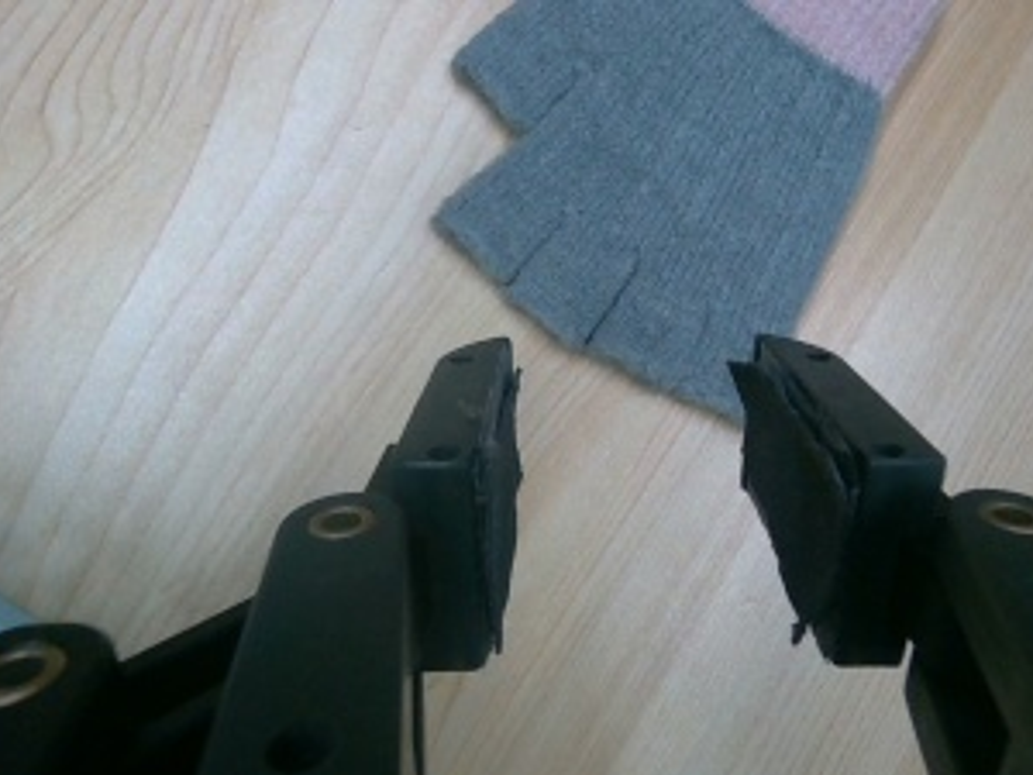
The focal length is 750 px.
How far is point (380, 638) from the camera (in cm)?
6.1
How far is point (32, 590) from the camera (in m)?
0.163
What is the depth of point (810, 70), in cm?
19.7
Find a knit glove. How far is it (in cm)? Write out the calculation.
Location: (649, 218)
Edges: (472, 45), (845, 215)
Size in pixels = √((845 - 472)² + (215 - 45)²) = 410 px
True size ≈ 10.8 cm
Distance = focal length · true size / size in pixels = 750 · 10.8 / 410 = 19.8 cm
